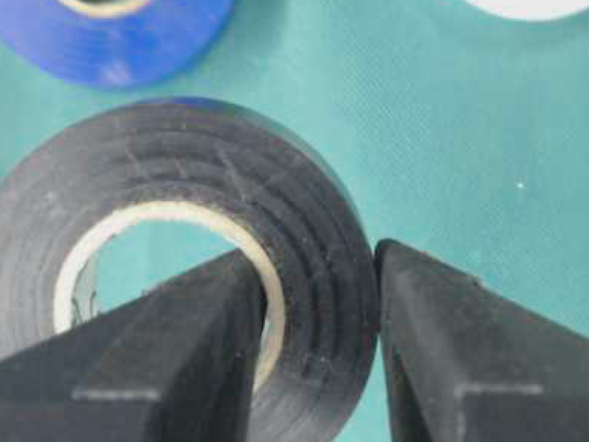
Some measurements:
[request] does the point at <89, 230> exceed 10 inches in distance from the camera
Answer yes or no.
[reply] No
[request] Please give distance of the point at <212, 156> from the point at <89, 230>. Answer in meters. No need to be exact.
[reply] 0.02 meters
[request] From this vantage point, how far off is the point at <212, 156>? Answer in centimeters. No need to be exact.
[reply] 16 centimeters
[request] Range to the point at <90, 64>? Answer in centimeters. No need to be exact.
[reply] 27 centimeters
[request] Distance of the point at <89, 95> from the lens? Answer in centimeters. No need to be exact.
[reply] 29 centimeters
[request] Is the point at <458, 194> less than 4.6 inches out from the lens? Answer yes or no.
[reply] No
